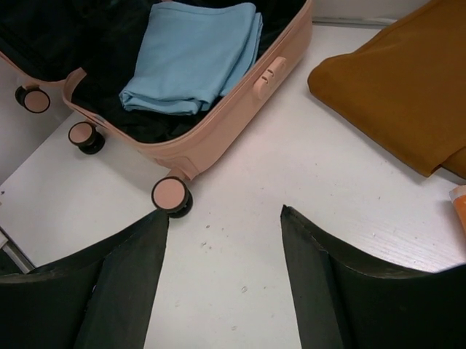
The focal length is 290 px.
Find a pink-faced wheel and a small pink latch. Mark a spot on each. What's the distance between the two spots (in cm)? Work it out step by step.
Pink-faced wheel: pixel (172, 196), depth ≈ 41.6 cm
Small pink latch: pixel (274, 73), depth ≈ 43.8 cm
Offset in the image plane ≈ 24.0 cm
Depth offset = 43.8 − 41.6 = 2.2 cm
Distance = √(offset in the image plane² + depth offset²) = √(24.0² + 2.2²) = 24.1 cm
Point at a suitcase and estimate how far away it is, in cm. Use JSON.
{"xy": [188, 154], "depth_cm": 40.3}
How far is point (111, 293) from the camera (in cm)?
8.2
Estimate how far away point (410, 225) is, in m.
0.347
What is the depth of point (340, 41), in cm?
55.7
